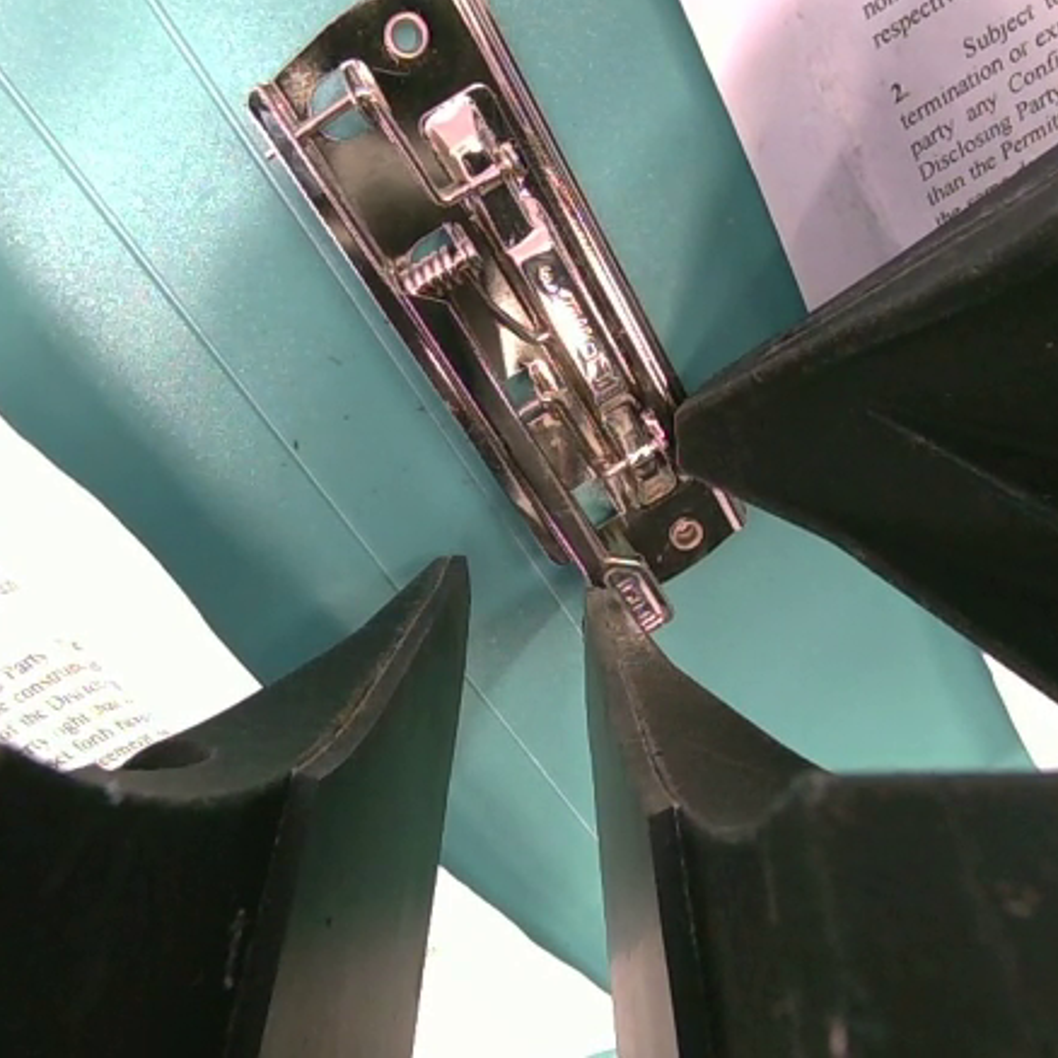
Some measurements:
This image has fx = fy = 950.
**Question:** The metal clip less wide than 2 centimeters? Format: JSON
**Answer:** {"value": false}

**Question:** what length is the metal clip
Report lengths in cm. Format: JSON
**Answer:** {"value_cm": 9.8}

